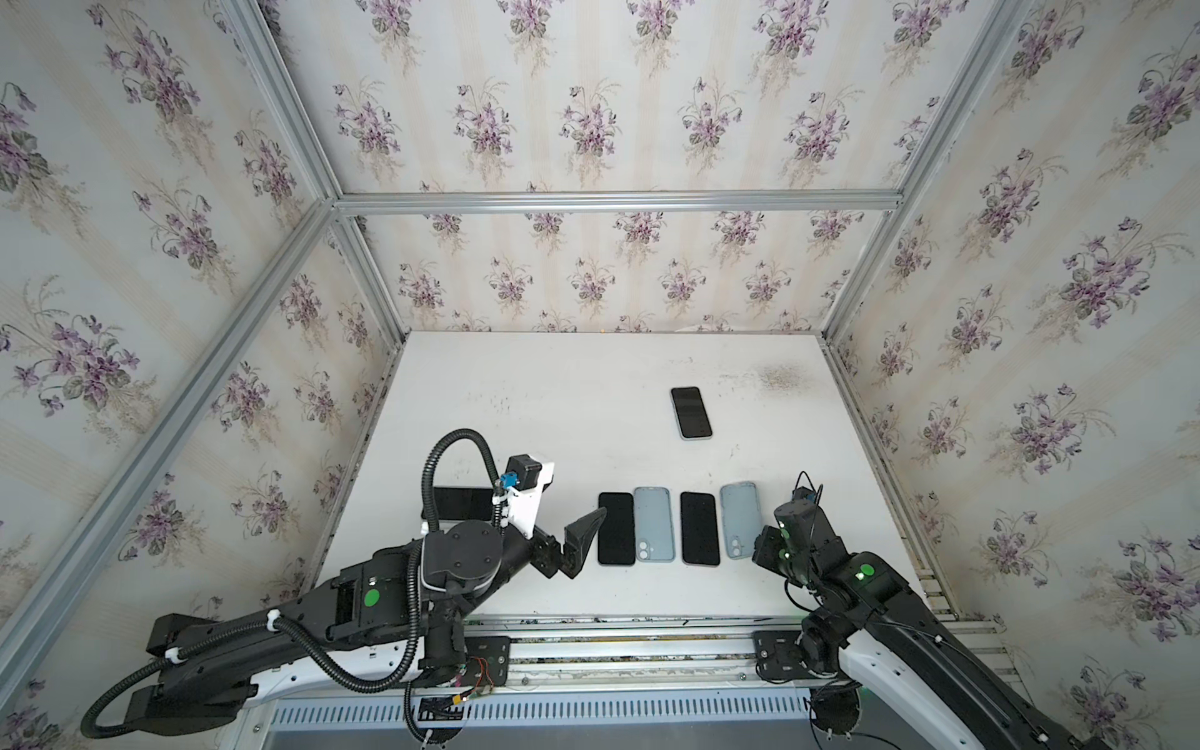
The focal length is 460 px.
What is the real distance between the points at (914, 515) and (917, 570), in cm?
14.3
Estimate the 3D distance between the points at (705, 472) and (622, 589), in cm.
29.7
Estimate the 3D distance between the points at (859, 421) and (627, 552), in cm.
65.7
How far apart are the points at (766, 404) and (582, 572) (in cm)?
71.6
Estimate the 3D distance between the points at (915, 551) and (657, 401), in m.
0.593
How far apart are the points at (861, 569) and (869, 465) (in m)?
0.490
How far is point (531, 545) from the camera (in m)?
0.522
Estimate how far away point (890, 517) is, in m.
0.923
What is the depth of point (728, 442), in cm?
102.4
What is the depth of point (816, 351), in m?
1.229
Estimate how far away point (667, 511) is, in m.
0.913
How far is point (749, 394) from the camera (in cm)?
112.0
